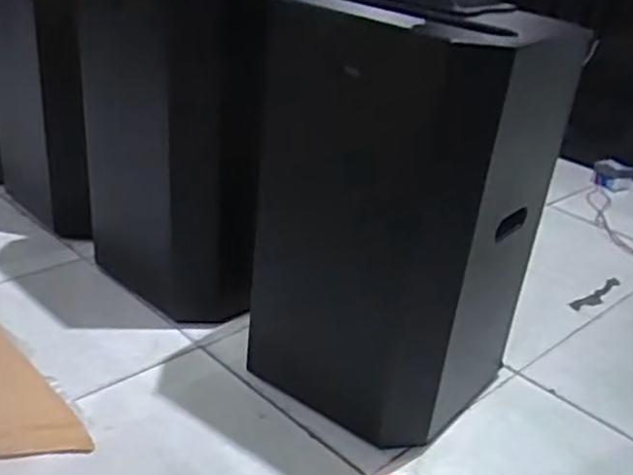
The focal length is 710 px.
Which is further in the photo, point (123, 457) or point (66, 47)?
point (66, 47)

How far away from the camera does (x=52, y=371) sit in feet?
3.707

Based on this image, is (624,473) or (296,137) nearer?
(296,137)

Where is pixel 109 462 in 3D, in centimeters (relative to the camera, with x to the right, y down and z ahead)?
(-28.4, 31.0, 98.7)

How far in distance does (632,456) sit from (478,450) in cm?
24.3

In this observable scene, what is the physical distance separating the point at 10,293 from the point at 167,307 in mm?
301

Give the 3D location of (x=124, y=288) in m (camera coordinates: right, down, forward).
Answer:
(-0.361, 0.097, 1.368)

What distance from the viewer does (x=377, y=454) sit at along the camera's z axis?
1.026 m

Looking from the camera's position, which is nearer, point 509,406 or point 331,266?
point 331,266

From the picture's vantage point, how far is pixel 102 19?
115.3cm

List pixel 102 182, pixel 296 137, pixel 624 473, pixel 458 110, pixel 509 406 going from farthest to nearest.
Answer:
1. pixel 102 182
2. pixel 509 406
3. pixel 624 473
4. pixel 296 137
5. pixel 458 110

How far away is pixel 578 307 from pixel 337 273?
2.435 ft

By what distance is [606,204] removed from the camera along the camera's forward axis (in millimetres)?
1928

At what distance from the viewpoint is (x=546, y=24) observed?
3.062 ft

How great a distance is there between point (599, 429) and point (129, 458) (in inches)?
28.80

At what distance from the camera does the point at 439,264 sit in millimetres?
873

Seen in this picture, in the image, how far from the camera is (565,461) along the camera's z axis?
3.497 feet

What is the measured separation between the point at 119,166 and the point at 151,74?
213mm

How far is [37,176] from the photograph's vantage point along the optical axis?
151.8cm

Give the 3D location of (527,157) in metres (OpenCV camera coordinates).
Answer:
(0.301, -0.114, 1.010)

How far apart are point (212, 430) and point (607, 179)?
58.51 inches

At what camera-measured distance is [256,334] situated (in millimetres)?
1096

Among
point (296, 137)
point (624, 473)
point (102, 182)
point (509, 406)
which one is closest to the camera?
point (296, 137)
